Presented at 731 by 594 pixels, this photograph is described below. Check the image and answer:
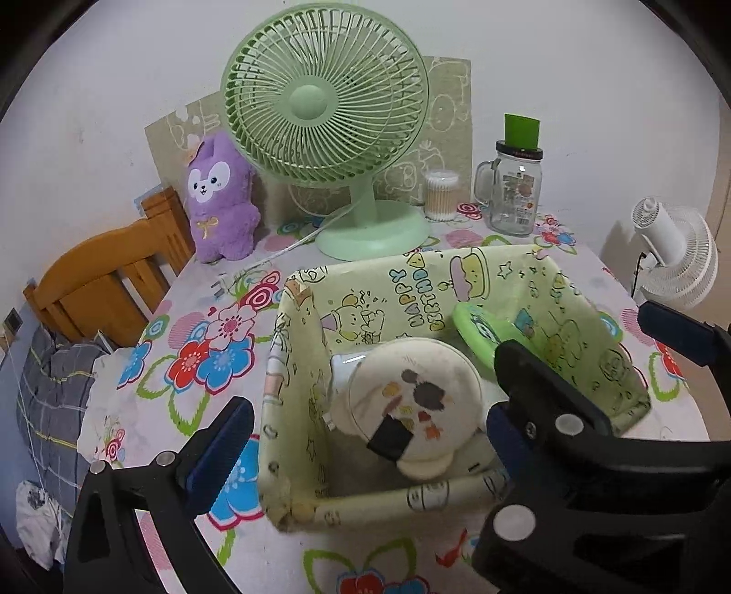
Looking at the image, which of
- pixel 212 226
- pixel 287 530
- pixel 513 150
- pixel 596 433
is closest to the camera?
pixel 596 433

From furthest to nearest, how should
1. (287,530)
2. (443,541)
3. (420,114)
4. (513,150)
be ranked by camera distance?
(513,150) > (420,114) > (443,541) > (287,530)

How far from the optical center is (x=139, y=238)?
0.432 metres

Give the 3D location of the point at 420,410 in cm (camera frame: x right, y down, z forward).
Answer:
(2.6, 4.6, 13.4)

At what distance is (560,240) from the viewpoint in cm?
36.8

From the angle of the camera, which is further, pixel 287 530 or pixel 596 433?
pixel 287 530

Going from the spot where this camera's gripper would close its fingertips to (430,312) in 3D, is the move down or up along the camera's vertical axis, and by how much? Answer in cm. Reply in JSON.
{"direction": "up", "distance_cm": 4.0}

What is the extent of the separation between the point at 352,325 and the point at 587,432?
18.4cm

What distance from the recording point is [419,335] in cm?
23.1

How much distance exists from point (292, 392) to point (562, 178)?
639mm

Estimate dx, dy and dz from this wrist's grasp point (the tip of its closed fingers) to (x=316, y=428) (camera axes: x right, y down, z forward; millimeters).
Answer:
(-31, 31, 27)

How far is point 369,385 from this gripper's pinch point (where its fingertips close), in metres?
0.017

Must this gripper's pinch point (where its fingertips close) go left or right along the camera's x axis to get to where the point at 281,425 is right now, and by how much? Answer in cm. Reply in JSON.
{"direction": "left", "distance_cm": 3.9}

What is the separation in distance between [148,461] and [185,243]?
1.389 feet

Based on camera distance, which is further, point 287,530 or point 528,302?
point 528,302

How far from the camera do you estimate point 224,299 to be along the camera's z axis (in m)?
0.347

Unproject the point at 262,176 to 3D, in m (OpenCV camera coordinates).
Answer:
(-0.187, -0.254, 0.425)

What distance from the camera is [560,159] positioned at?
40.7cm

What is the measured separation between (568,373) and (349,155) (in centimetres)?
26.9

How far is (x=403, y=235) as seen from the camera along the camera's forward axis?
37.1 centimetres

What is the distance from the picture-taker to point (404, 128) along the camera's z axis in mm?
228

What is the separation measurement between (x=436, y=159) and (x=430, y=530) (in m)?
0.517

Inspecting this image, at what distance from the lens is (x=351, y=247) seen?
0.370 metres

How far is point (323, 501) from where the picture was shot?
88 millimetres

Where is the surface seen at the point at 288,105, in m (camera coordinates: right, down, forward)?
(-0.072, -0.195, 0.193)

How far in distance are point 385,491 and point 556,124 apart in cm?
64.1

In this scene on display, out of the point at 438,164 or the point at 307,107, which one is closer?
the point at 307,107
